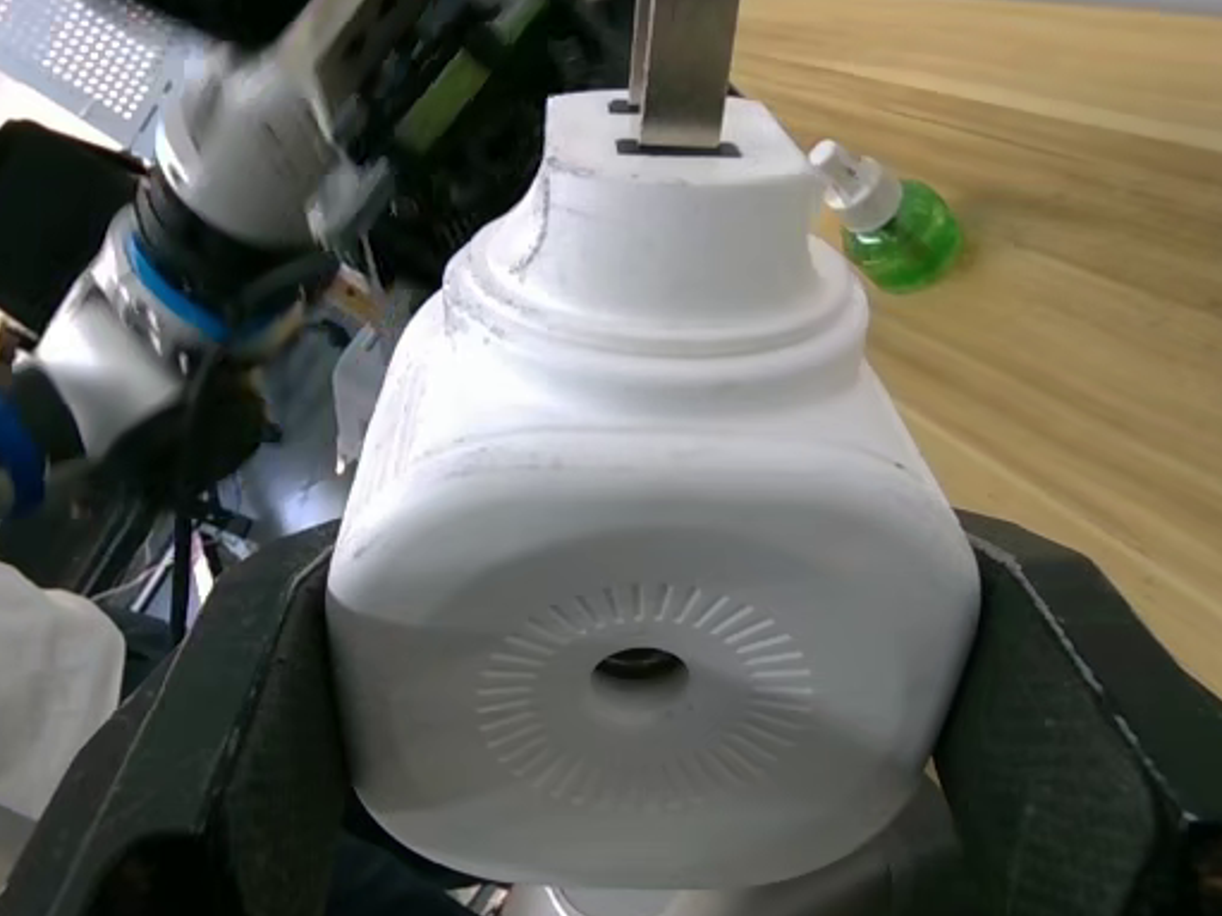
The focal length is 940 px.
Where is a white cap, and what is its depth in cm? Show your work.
Position in the image: (864, 192)
Endpoints: (814, 146), (889, 220)
Span in the image = sqrt((889 - 814)^2 + (220 - 146)^2) = 105 px
Physical span: about 4.6 cm
Depth = focal length * physical span / span in the image = 940 * 4.6 / 105 = 41.2 cm
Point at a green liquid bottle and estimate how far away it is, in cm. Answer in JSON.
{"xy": [900, 226], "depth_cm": 40.4}
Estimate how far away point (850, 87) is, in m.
0.529
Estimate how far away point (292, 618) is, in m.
0.076
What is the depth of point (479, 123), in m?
0.167
